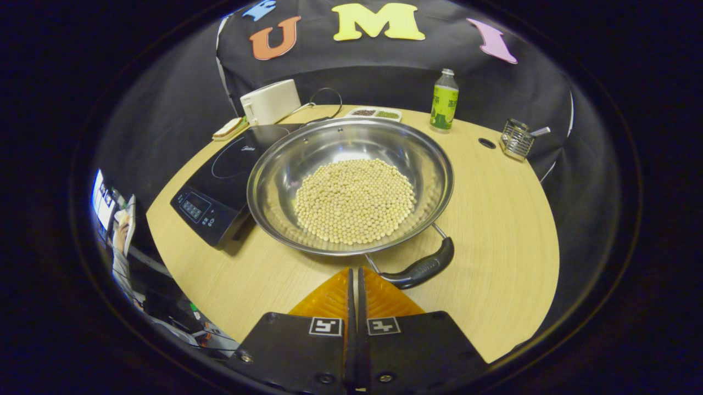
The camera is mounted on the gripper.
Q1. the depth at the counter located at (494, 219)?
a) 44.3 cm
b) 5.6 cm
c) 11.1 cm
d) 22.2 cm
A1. d)

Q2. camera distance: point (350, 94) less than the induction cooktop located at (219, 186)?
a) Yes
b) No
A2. b)

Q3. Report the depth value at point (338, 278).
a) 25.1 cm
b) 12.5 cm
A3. b)

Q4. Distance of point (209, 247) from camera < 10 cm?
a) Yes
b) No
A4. b)

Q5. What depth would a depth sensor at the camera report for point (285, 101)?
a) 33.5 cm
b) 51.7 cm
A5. b)

